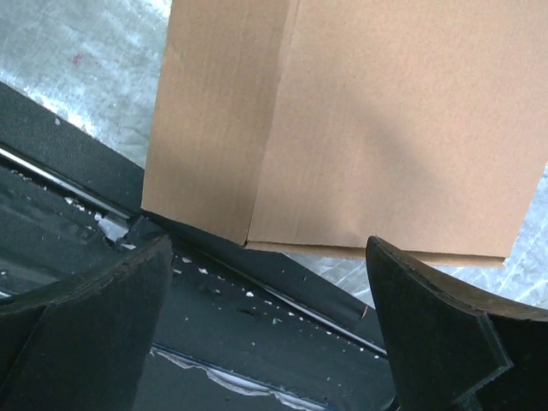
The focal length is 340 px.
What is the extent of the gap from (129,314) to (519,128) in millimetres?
208

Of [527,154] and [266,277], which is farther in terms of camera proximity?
[266,277]

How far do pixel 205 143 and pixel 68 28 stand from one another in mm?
89

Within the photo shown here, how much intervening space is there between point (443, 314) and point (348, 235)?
8.5cm

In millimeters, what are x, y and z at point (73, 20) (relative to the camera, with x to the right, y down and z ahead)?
(-99, -88, 159)

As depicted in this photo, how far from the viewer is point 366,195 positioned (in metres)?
0.162

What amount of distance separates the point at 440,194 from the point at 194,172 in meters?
0.127

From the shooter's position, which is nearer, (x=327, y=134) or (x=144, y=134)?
(x=327, y=134)

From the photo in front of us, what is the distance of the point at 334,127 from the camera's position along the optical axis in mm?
144

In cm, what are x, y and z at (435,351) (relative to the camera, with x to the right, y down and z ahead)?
(3.9, 3.7, 8.4)

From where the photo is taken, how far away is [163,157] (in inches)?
6.53

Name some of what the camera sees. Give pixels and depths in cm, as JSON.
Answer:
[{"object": "black base rail", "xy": [258, 318], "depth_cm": 24.2}, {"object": "paper box", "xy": [360, 128], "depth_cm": 14.9}]

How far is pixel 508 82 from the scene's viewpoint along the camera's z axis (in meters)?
0.169

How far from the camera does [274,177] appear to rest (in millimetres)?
141

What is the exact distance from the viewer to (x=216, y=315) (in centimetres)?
22.9

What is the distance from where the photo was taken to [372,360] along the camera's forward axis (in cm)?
29.5

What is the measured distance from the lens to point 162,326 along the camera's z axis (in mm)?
218

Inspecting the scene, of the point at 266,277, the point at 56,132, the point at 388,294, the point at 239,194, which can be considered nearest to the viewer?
the point at 388,294
